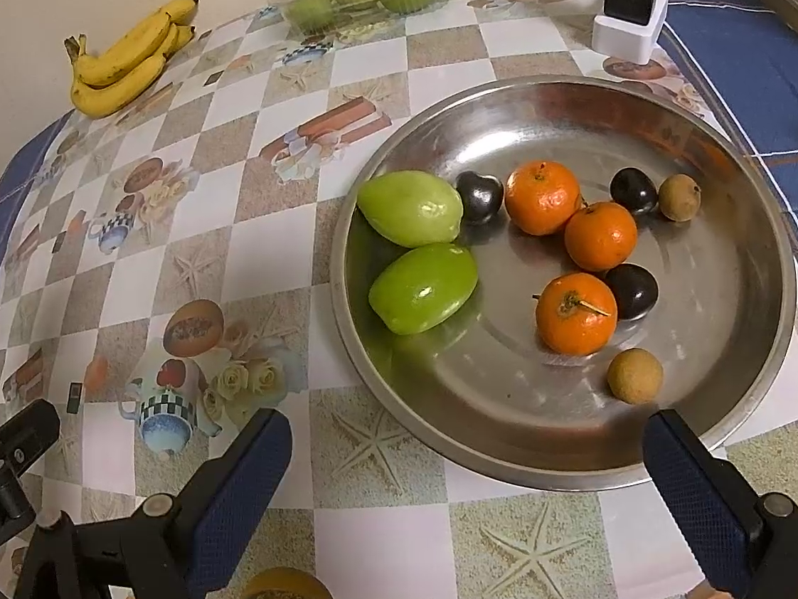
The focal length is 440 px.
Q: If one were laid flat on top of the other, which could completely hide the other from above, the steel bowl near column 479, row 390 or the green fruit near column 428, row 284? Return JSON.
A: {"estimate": "the steel bowl"}
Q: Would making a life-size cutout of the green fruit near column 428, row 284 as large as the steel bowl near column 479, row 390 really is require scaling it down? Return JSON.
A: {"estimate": "no"}
